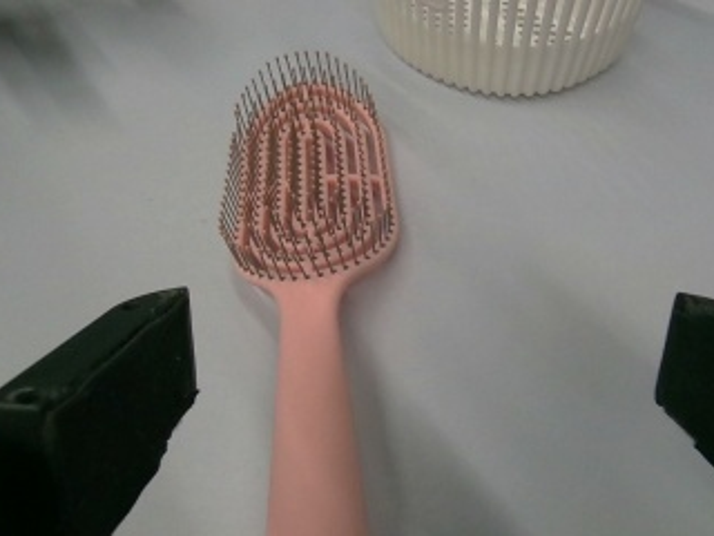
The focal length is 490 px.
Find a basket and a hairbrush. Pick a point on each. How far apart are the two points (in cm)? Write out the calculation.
Basket: pixel (507, 39), depth ≈ 22.1 cm
Hairbrush: pixel (311, 190), depth ≈ 21.2 cm
Gap across the image ≈ 11.3 cm
Depth gap = 22.1 - 21.2 = 0.9 cm
Distance = √(gap across the image² + depth gap²) = √(11.3² + 0.9²) = 11.3 cm
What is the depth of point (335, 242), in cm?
18.8
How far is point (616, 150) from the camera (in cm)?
22.6
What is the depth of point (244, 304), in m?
0.197
